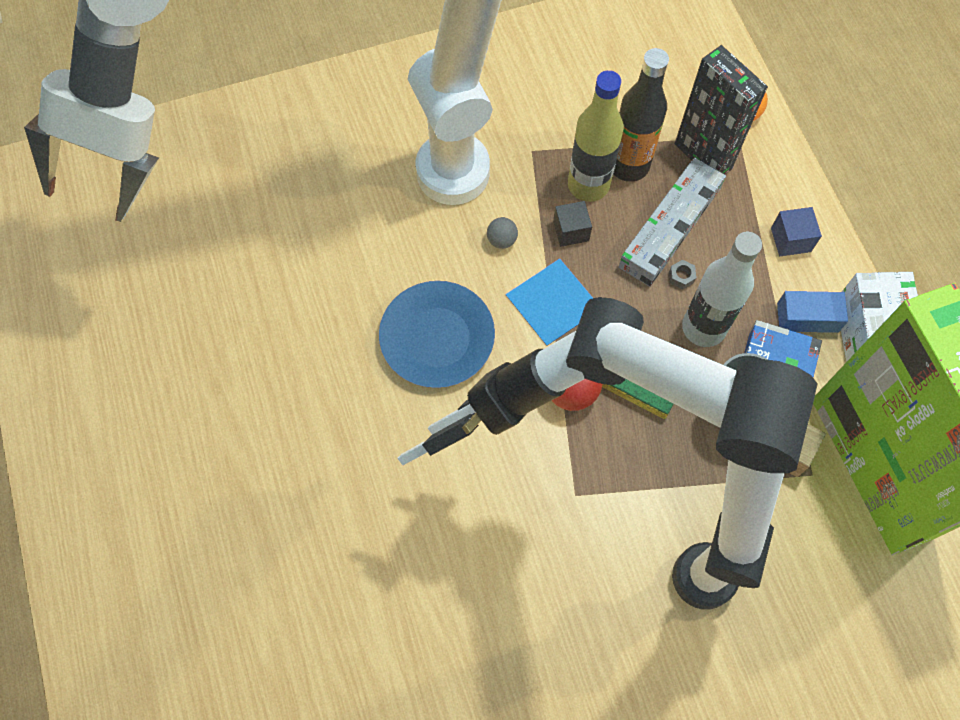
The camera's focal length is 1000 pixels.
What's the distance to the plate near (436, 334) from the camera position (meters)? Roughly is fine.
1.3 m
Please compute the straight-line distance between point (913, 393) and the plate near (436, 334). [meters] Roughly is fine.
0.6 m
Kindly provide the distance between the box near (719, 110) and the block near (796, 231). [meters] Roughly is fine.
0.2 m
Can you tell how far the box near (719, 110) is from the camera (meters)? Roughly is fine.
1.3 m
